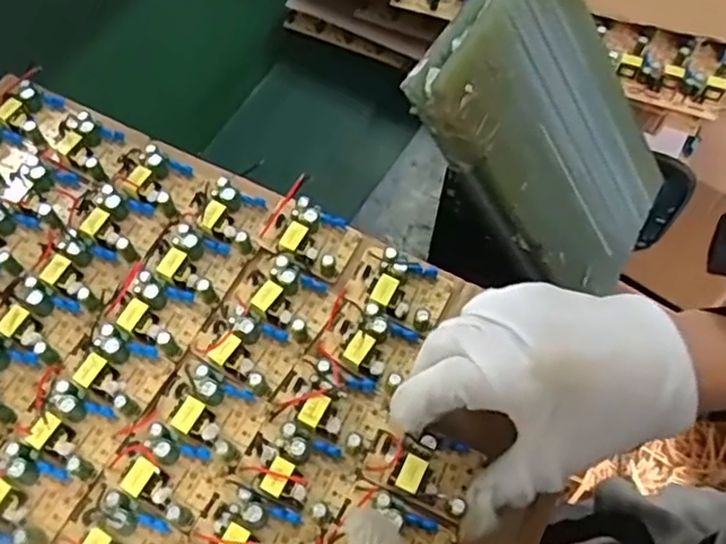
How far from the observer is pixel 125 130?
16.33 inches

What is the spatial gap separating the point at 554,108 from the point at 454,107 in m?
0.113

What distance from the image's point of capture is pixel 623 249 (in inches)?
22.17

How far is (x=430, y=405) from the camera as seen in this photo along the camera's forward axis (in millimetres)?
297

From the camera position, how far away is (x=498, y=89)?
1.485 ft

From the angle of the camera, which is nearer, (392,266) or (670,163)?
(392,266)

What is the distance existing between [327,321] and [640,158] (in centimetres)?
37.4

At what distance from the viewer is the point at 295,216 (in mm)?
372

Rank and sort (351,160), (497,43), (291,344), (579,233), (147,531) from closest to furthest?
(147,531)
(291,344)
(497,43)
(579,233)
(351,160)

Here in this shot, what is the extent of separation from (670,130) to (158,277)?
1.630ft

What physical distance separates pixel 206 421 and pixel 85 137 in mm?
196

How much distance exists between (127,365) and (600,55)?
430 millimetres

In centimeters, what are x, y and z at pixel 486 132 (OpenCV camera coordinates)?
(7.9, -9.0, 44.4)

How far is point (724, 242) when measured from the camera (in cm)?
31.6

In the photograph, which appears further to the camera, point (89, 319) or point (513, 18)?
point (513, 18)

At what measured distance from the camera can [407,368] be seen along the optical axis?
0.345 meters

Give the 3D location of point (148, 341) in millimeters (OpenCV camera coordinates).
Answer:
(-111, 36, 344)

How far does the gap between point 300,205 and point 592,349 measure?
16.9 centimetres

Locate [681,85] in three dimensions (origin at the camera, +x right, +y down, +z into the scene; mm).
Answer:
(260, -153, 572)

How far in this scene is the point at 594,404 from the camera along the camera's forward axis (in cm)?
28.5

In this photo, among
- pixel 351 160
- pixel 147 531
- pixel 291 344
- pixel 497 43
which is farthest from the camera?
pixel 351 160

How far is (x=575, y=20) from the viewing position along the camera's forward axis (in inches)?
20.33
